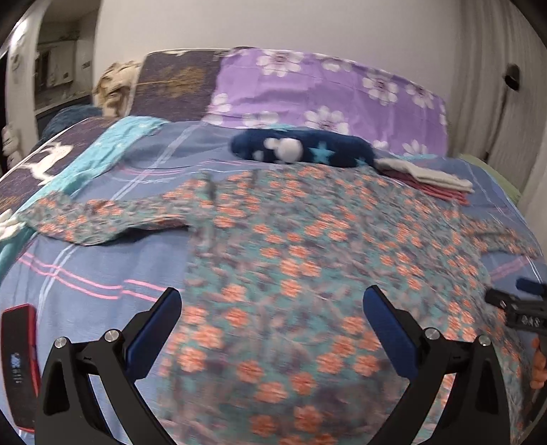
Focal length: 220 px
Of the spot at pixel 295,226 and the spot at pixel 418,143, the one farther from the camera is the spot at pixel 418,143.
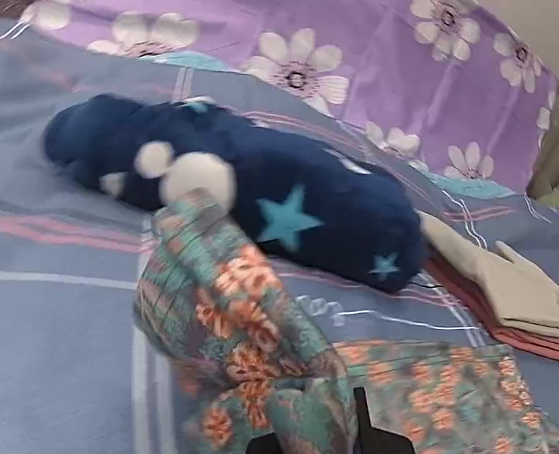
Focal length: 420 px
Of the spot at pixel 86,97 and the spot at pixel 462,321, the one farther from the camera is the spot at pixel 86,97.
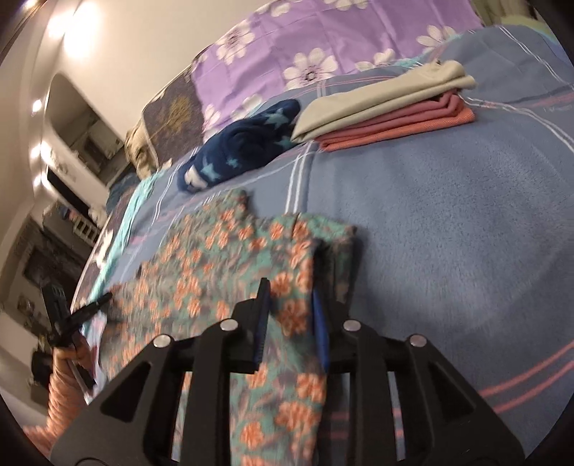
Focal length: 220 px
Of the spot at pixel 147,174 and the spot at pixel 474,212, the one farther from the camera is the spot at pixel 147,174.
